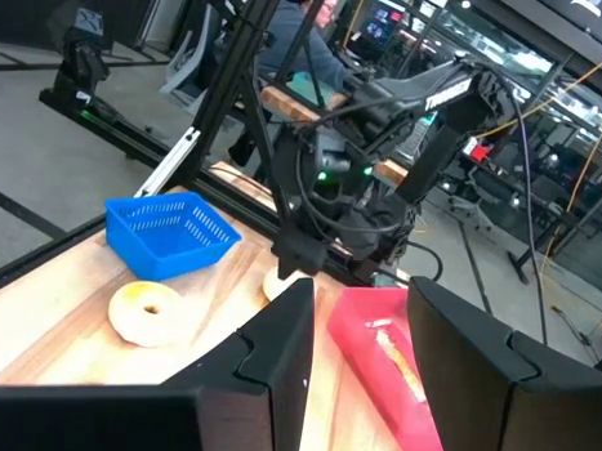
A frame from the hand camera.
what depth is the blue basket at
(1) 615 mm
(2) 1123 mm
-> 1
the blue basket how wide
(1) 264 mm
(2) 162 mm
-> 2
